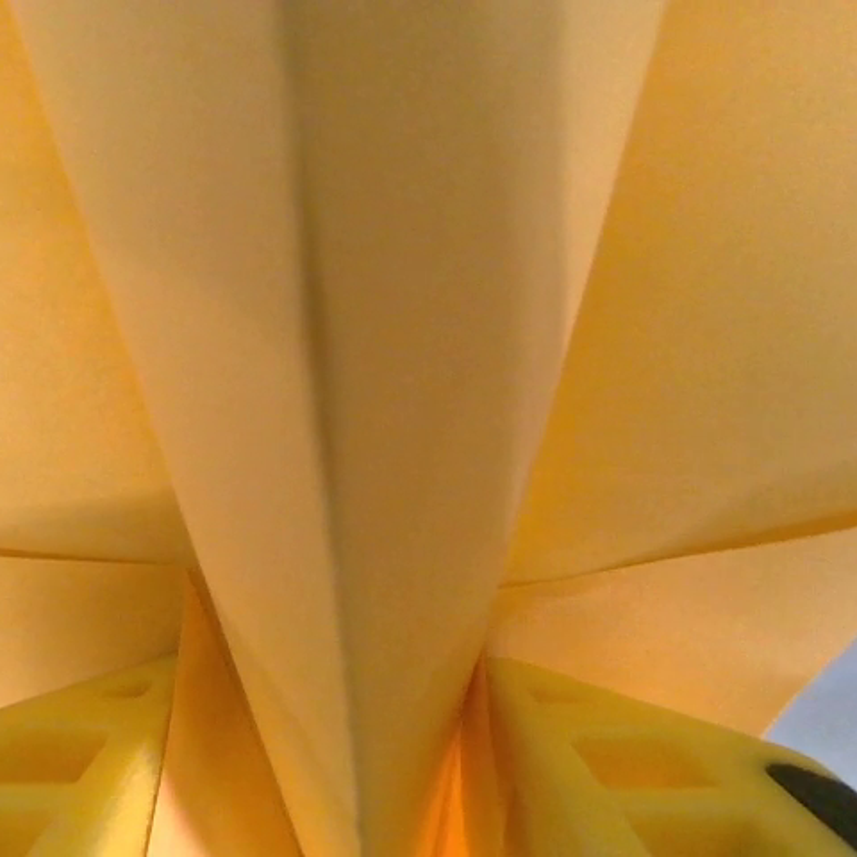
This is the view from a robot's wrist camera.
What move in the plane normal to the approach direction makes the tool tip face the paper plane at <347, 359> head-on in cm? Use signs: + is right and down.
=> (+0.0, -5.1)
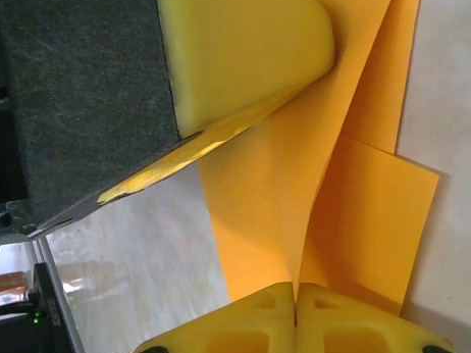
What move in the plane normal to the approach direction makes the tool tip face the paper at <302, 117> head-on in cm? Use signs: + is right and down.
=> (+0.2, -3.6)
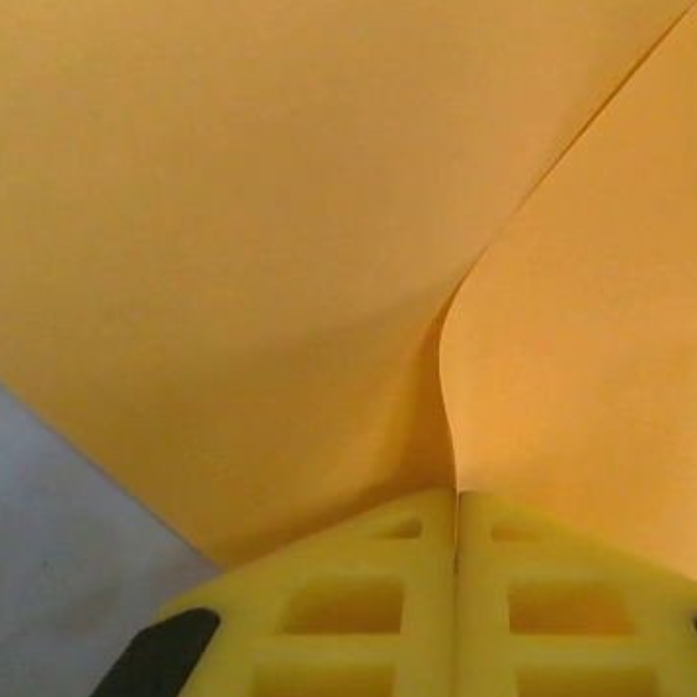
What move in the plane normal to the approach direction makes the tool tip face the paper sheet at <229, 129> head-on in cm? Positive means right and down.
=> (-2.6, -4.6)
